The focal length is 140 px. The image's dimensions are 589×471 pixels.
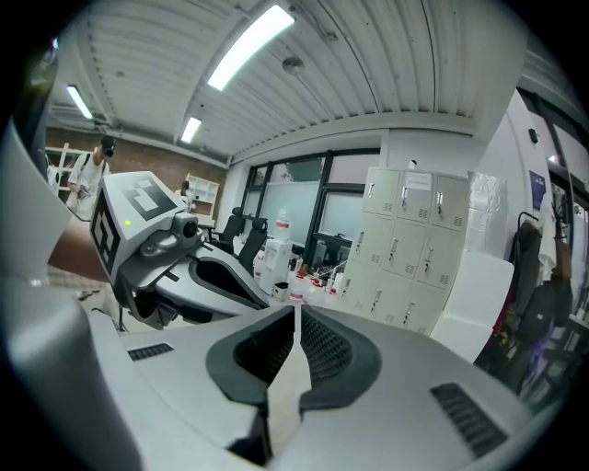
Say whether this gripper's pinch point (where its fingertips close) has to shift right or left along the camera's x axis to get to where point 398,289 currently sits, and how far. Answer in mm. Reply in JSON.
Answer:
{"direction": "right", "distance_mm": 878}

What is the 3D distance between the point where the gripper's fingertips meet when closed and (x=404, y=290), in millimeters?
1331

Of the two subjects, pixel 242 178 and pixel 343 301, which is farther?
pixel 242 178

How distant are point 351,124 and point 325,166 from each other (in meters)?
0.858

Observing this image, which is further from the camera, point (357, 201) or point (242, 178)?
point (242, 178)

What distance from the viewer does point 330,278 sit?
2.056 meters

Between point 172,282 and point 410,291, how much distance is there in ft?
4.672

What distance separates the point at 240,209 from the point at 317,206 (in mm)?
1526

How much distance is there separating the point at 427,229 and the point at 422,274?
14.54 inches

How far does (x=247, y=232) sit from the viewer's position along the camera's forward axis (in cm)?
432.3

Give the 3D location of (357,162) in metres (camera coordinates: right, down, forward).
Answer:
(1.022, -1.249, 2.105)

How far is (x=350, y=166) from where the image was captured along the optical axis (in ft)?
7.196

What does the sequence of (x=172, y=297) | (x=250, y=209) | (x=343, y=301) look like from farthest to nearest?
(x=250, y=209), (x=343, y=301), (x=172, y=297)

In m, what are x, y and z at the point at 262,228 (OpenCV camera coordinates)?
(-0.451, -0.096, 1.796)

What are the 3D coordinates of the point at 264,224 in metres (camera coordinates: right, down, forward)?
(-0.430, -0.146, 1.813)

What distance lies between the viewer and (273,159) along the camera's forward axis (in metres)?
3.435

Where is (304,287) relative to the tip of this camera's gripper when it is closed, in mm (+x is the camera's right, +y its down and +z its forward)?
(107, 687, 1827)

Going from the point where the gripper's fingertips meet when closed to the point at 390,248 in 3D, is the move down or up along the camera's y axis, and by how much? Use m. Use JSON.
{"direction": "down", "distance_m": 0.059}

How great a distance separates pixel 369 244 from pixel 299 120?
2.386m

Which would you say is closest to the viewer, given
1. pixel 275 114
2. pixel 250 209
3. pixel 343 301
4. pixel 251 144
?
pixel 343 301

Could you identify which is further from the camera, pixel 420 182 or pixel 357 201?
pixel 357 201

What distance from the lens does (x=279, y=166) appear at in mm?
3411

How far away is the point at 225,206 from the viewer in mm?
4575

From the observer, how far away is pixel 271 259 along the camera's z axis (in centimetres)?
222.2

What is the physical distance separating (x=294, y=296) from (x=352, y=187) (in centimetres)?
190.6

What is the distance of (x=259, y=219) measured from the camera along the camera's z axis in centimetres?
185.6

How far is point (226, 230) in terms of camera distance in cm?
264.1
